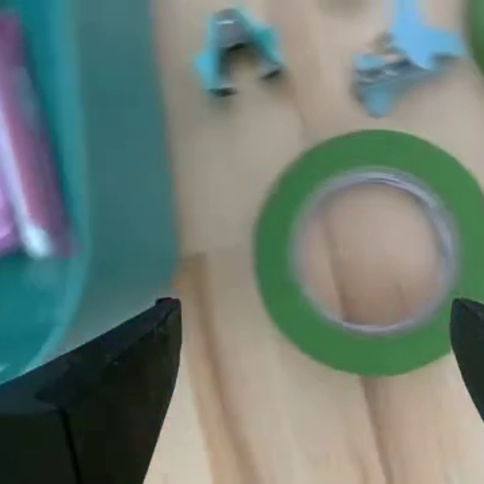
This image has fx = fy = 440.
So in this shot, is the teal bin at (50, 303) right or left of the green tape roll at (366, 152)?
Left
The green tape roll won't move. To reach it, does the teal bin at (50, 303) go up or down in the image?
Up
